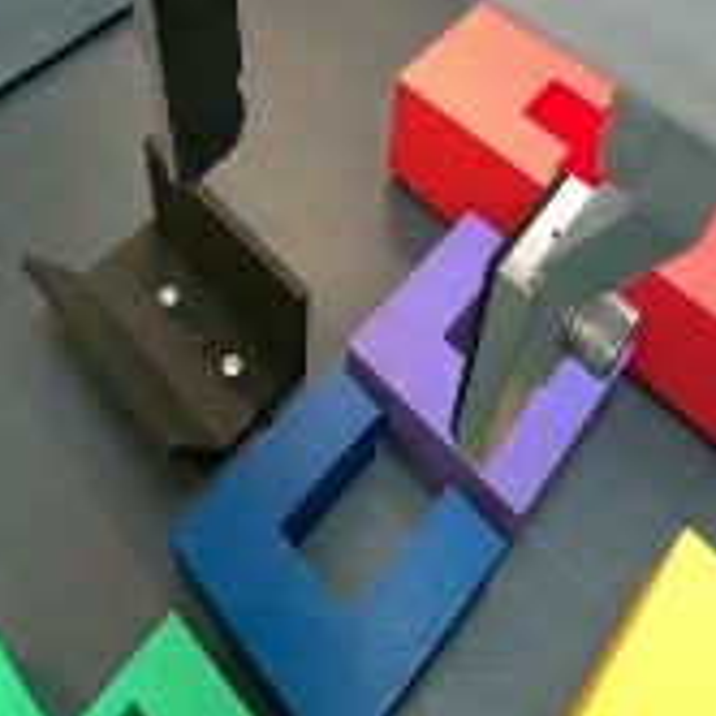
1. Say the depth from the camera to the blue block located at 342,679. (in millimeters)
about 248 mm
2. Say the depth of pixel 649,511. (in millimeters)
about 330 mm
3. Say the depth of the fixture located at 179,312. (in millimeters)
about 354 mm
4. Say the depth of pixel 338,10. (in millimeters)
about 509 mm
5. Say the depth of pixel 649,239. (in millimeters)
about 101 mm
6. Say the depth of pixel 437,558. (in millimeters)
about 276 mm
